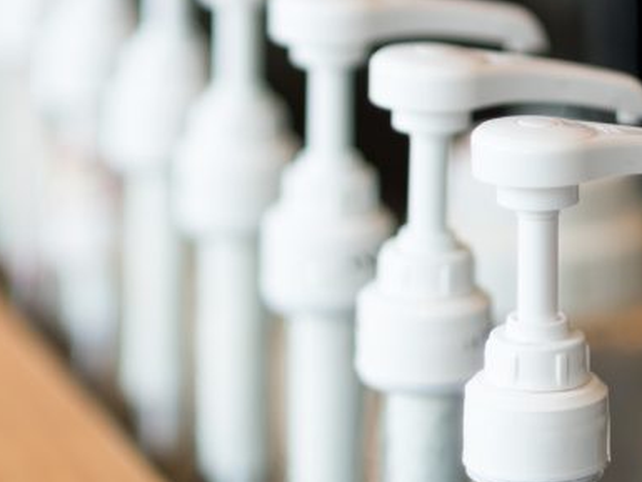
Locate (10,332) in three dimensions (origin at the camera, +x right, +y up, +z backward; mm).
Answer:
(-109, -32, -729)

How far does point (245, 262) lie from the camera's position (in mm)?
626

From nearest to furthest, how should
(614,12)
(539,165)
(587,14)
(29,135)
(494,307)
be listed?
(539,165)
(494,307)
(29,135)
(587,14)
(614,12)

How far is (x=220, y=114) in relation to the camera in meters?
0.62

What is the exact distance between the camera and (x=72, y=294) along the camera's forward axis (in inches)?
30.9

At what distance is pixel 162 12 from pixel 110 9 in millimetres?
58

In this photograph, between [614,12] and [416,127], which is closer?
[416,127]

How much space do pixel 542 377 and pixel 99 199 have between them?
34cm

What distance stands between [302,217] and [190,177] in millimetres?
77

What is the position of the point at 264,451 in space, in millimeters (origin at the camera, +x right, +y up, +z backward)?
(-17, -64, -635)

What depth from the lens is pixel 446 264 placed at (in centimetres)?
49

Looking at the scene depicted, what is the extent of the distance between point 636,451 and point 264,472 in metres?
0.15

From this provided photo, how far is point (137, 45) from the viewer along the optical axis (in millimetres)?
688

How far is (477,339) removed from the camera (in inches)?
19.5

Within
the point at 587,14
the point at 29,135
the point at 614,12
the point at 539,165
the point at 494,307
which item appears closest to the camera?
the point at 539,165

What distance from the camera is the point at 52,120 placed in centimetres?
79

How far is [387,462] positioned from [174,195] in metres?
0.19

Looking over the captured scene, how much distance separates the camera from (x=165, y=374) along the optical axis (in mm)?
694

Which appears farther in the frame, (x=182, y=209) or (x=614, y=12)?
(x=614, y=12)

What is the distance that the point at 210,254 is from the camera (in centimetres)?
63

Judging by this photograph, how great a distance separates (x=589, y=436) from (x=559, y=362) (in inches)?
0.7

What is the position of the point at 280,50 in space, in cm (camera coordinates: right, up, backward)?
(-2, 12, -128)
